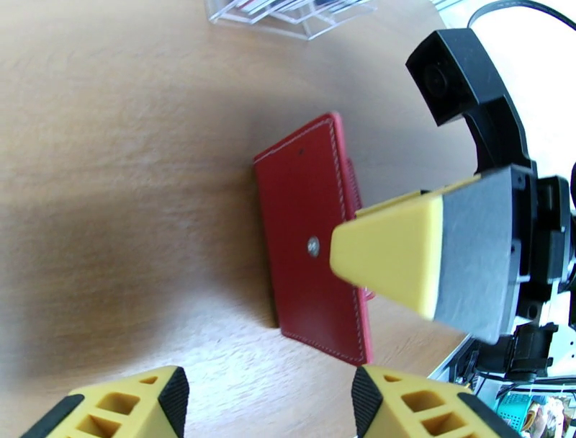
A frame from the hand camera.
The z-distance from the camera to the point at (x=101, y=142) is 13.2cm.
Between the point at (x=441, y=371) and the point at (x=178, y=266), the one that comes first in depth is the point at (x=178, y=266).
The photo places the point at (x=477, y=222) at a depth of 7.1cm.
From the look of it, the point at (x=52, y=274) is 11.3cm from the camera.
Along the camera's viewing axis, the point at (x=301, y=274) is 14.5cm out.
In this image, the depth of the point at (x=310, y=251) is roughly 13.6cm.
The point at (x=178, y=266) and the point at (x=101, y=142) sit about 7.7cm from each other.
